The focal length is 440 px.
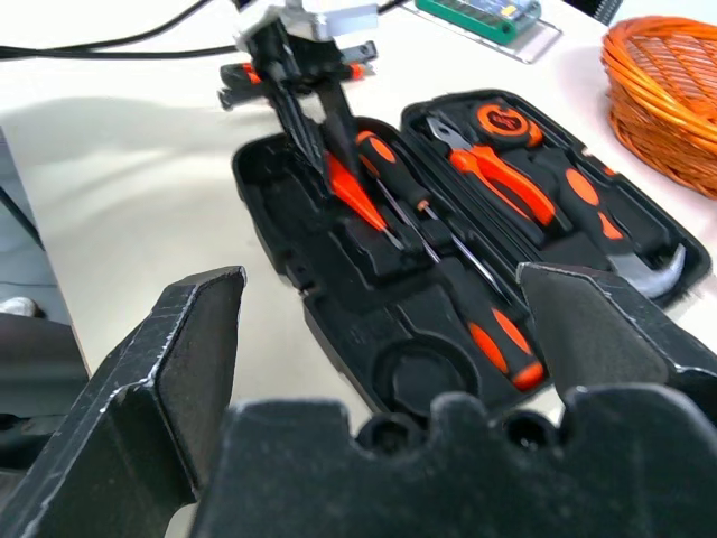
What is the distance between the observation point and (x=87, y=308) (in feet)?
0.81

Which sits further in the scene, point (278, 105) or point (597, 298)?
point (278, 105)

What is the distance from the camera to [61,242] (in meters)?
0.27

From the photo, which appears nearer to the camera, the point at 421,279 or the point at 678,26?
the point at 421,279

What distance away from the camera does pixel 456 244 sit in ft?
0.96

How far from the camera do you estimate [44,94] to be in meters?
0.36

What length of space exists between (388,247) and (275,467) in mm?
243

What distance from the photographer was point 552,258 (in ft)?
0.96

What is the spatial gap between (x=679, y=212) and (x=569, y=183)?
0.13m

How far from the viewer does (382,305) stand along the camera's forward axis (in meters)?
0.26

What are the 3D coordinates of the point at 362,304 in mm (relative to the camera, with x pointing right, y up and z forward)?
(4, -23, 258)

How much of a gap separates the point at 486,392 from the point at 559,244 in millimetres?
130

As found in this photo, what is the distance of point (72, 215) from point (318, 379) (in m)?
0.20

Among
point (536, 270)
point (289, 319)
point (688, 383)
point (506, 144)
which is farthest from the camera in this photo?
point (506, 144)

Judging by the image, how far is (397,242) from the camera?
0.938ft

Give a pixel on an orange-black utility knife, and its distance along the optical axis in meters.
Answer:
[236, 83], 0.378 meters

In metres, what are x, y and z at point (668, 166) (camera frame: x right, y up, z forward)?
(0.286, 0.089, 0.403)

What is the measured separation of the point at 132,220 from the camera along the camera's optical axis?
291 millimetres
